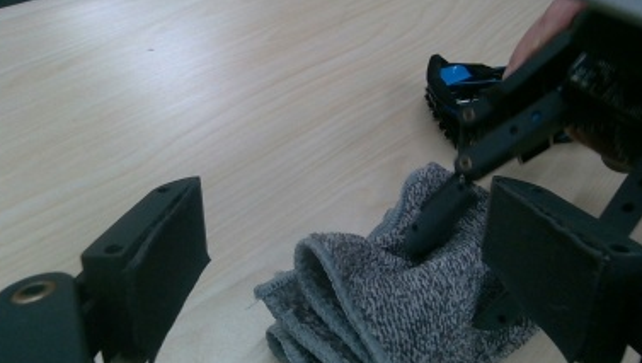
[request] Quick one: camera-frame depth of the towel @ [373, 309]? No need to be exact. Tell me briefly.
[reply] Maybe 14cm.
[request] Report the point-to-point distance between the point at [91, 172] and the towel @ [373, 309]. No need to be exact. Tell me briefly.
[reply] Just about 19cm.
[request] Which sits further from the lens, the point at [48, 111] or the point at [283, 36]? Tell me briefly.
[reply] Probably the point at [283, 36].
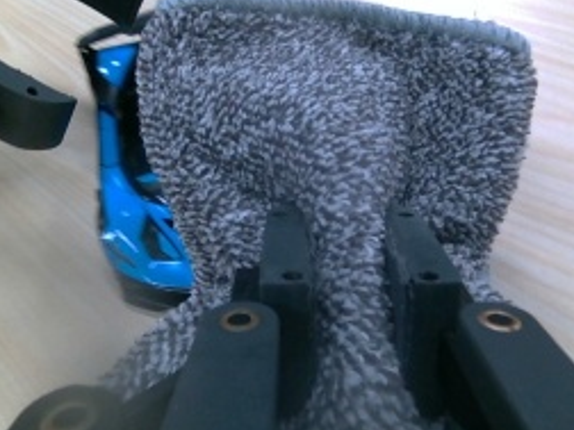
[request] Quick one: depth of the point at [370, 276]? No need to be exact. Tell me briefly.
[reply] Maybe 9cm.
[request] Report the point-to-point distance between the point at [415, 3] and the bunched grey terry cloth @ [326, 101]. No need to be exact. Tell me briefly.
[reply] Just about 20cm.
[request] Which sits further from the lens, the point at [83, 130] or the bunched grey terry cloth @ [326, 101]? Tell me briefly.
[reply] Probably the point at [83, 130].
